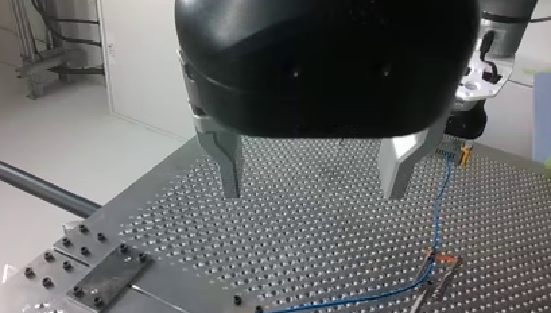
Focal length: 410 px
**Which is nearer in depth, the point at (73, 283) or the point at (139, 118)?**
The point at (73, 283).

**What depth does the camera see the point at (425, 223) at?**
69 cm.

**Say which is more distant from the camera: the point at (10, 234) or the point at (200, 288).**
The point at (10, 234).

